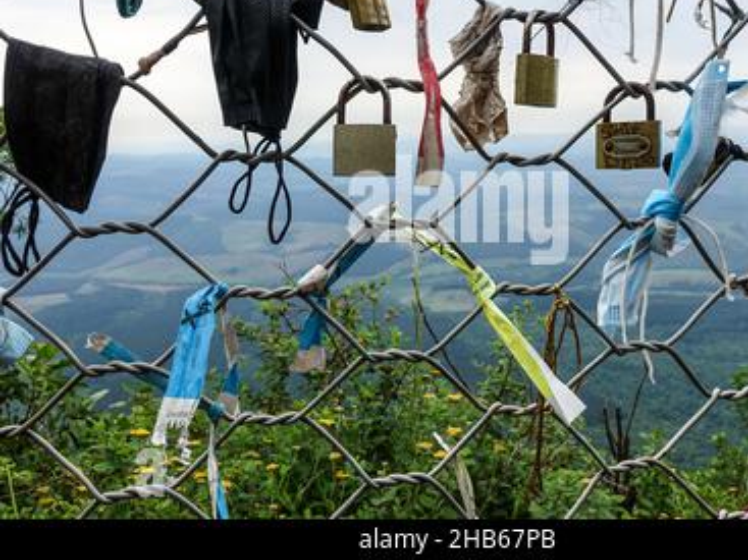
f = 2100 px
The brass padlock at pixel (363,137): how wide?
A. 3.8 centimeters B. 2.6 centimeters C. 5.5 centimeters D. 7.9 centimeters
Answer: A
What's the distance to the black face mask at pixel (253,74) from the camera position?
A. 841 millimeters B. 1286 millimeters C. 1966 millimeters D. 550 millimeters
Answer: B
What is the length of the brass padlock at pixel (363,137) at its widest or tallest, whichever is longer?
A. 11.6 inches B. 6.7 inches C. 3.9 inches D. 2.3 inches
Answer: D
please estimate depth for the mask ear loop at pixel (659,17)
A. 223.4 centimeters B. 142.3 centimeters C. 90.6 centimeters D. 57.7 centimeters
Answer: B
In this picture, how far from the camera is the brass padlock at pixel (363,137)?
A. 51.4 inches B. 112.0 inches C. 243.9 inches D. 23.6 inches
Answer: A
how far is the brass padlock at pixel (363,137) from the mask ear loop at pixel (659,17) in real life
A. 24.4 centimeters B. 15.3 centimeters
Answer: A
